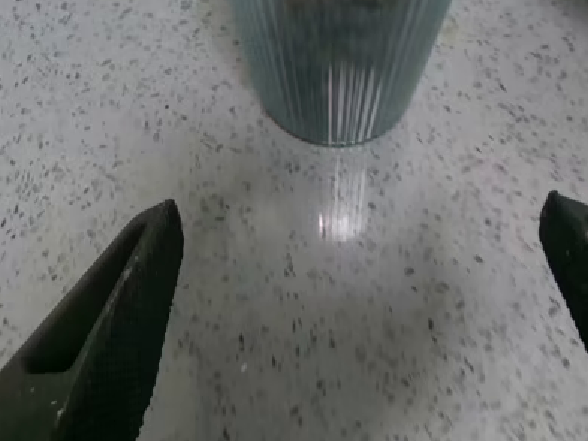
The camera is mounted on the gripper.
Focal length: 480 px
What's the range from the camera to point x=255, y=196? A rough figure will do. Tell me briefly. Maybe 204 mm.
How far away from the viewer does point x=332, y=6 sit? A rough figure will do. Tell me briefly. The depth is 132 mm.
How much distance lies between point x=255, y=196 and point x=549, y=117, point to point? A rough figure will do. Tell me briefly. 135 mm or so.
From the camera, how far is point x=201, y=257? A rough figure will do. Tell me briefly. It's roughly 196 mm from the lens.
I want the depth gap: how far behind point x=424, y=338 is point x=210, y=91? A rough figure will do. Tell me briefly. Point x=210, y=91 is farther by 47 mm.
